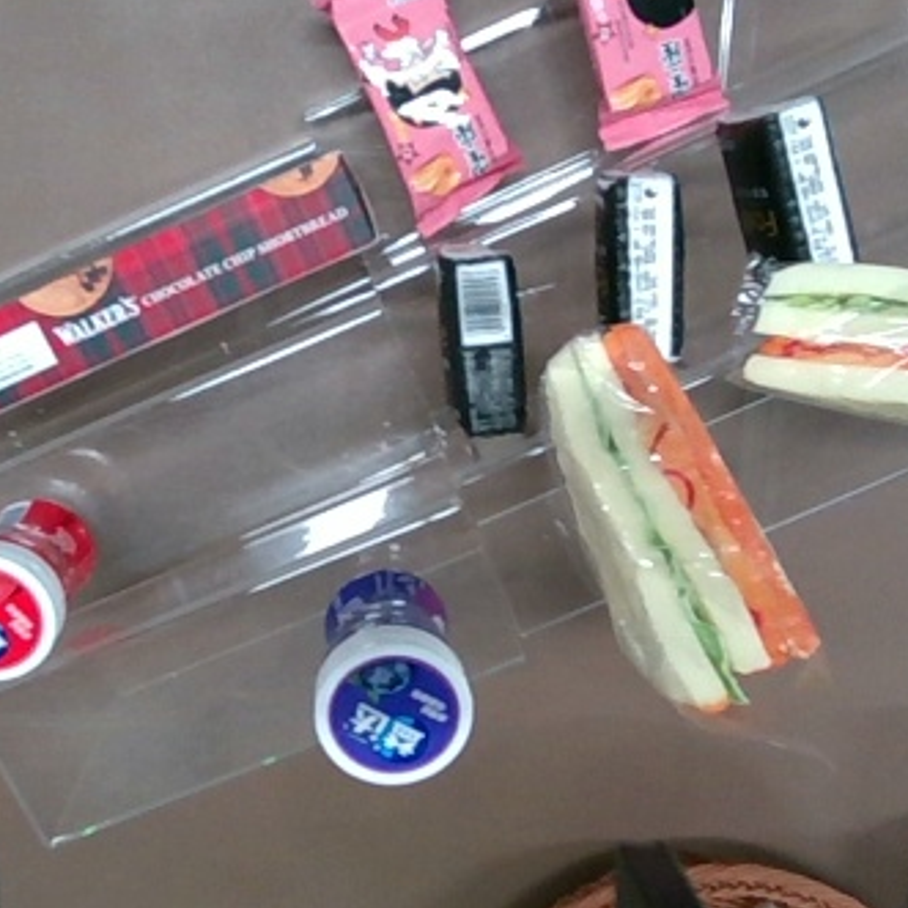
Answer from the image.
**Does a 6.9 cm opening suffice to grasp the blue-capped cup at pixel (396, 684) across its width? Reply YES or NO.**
YES.

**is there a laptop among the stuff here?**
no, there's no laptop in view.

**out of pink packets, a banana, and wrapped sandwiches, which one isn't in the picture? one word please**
banana

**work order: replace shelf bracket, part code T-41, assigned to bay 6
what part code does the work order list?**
the part code listed is T-41.

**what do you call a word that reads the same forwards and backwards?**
it's called a palindrome.

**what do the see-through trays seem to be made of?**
they look like they're made of clear plastic.

